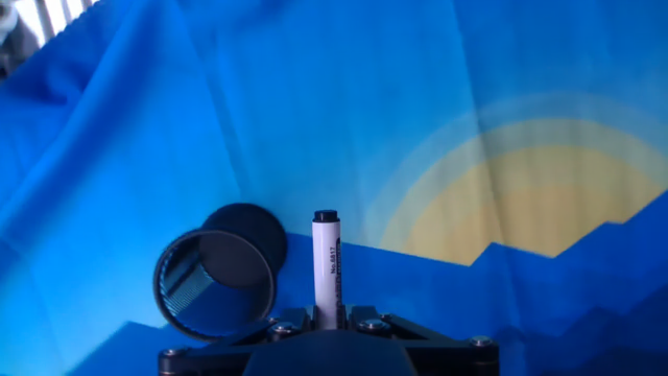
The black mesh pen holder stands 3.7 inches high.
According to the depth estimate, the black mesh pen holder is 17.5 inches from the camera.
